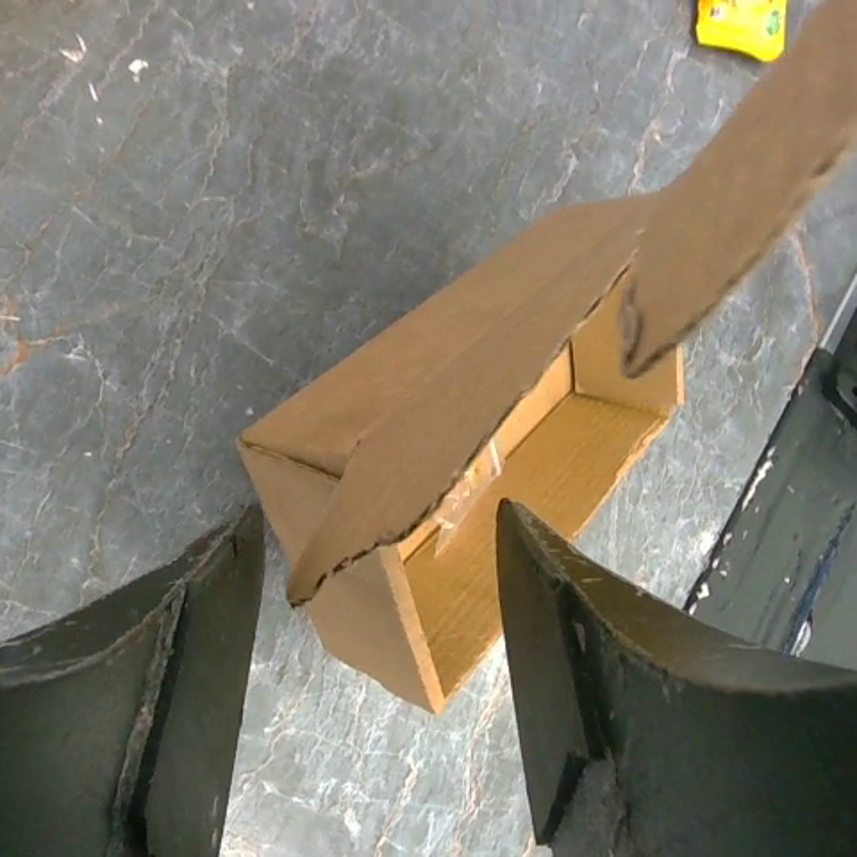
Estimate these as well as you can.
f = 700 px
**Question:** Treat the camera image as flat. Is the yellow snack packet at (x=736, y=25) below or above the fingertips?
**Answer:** above

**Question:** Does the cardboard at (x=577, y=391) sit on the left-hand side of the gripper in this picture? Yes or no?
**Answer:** no

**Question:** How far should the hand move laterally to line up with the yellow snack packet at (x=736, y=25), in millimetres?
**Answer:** 216 mm to the right

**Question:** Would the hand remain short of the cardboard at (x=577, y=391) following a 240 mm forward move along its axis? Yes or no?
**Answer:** no

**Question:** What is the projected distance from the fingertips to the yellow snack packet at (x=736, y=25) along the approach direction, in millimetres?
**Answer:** approximately 375 mm

